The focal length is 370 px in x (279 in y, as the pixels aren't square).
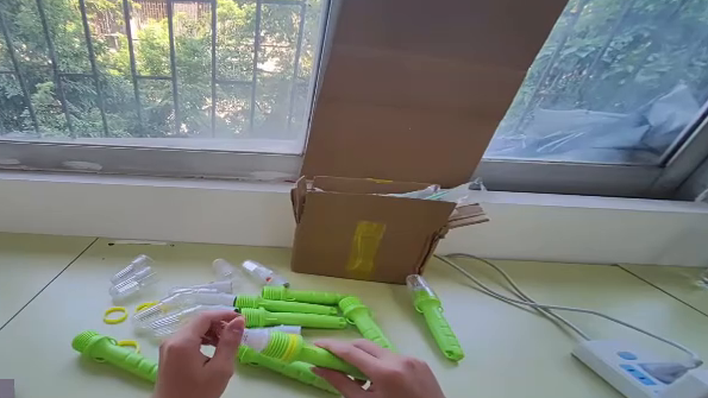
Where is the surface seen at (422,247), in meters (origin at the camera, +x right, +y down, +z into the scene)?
(0.100, 0.098, 0.604)

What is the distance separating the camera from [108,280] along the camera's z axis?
0.474m

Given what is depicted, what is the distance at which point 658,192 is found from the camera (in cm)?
93.1

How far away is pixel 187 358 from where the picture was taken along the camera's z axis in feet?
0.836

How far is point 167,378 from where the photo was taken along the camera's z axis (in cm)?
24.4

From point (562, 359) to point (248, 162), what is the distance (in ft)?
1.973

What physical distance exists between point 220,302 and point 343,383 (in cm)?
22.2

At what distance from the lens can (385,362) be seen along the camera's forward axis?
305 millimetres

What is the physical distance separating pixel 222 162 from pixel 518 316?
579 mm

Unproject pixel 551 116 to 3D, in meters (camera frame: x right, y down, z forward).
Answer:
(0.446, -0.249, 1.111)

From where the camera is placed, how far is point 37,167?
0.587 metres

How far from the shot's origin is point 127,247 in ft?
1.930

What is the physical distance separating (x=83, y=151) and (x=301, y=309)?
1.780 feet

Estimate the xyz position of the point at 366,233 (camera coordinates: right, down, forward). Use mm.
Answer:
(17, 70, 588)

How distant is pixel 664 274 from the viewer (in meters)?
0.860

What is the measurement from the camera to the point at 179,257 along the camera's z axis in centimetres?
55.4

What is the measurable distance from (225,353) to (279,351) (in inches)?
2.02
